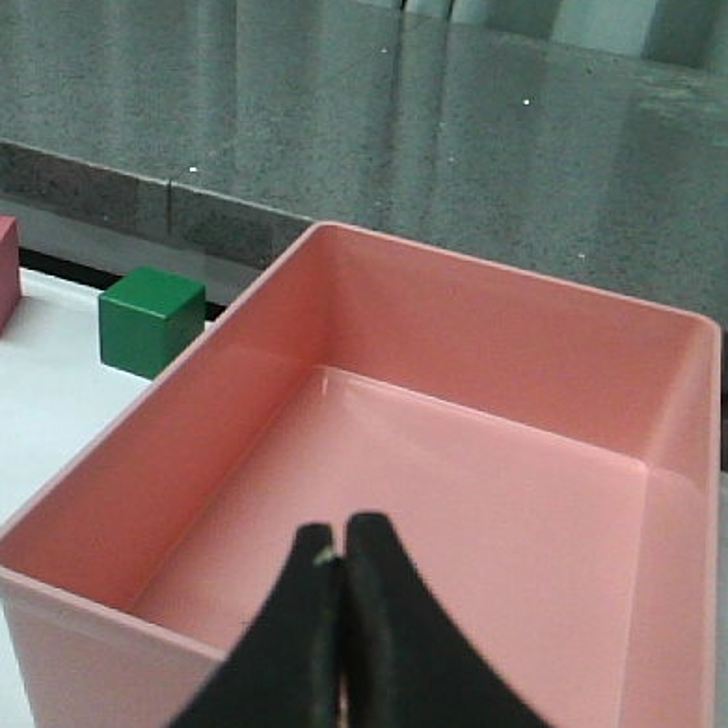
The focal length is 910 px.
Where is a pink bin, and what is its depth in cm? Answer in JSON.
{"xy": [522, 416], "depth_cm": 56.2}
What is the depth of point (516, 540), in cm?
47.8
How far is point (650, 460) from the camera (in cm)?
53.4
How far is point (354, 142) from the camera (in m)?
0.71
